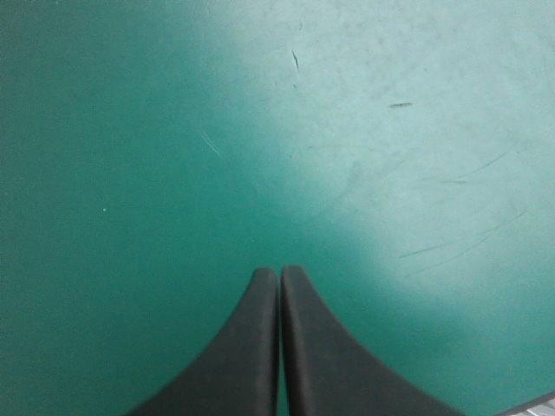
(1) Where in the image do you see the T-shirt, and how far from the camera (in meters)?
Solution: not in this picture
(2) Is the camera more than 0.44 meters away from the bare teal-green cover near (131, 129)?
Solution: nope
